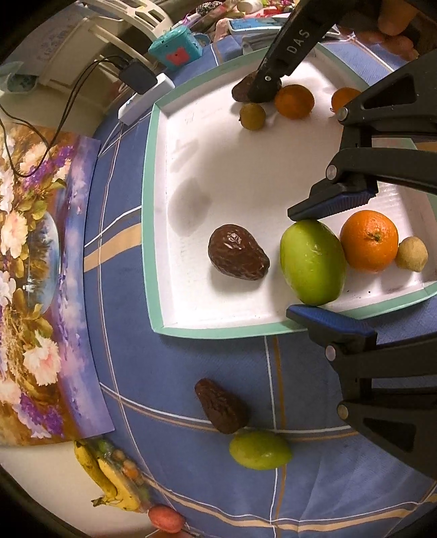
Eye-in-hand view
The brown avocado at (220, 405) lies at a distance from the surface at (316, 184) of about 17cm.
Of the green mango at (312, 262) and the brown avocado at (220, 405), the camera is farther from the brown avocado.
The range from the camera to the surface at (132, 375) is 21cm.
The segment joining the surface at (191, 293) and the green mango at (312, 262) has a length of 11cm.
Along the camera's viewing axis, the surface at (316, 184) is 9cm out.
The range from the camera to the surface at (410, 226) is 11cm.
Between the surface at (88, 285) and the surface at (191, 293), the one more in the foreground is the surface at (191, 293).
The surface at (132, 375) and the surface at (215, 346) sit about 14cm from each other.
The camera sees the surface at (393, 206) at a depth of 11cm.
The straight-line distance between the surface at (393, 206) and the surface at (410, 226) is 2cm.
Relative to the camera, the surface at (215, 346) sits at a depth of 17cm.
